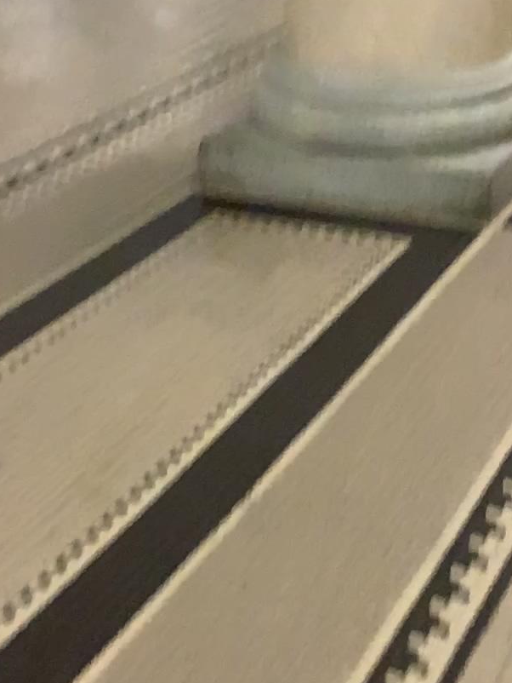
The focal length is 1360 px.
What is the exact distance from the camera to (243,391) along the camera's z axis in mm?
2304

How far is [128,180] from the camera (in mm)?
3316

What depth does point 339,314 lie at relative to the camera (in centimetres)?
258

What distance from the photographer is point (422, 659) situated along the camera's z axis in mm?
1643

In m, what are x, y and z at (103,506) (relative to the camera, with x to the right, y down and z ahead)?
(-0.22, 0.24, 1.98)

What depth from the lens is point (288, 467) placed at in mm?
2075

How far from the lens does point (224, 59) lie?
427 cm

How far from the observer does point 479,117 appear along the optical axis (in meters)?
3.05

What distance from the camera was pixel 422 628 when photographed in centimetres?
170

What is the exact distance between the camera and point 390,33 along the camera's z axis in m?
3.00

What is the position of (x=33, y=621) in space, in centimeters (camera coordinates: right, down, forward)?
(-29, 36, 173)
